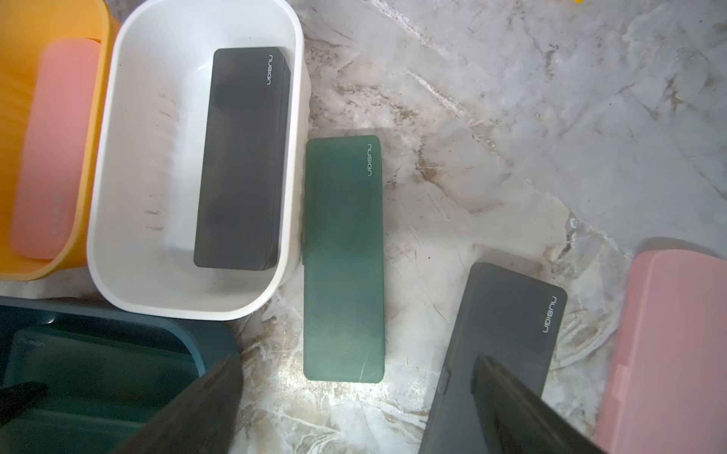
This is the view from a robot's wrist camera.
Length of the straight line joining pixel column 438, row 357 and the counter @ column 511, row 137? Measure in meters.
0.202 meters
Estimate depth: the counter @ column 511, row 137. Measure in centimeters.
24.0 centimeters
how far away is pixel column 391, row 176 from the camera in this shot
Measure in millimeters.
248 millimeters
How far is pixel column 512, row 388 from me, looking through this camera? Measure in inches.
2.9 inches
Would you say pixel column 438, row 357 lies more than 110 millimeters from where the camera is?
yes
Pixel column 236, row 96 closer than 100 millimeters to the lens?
no
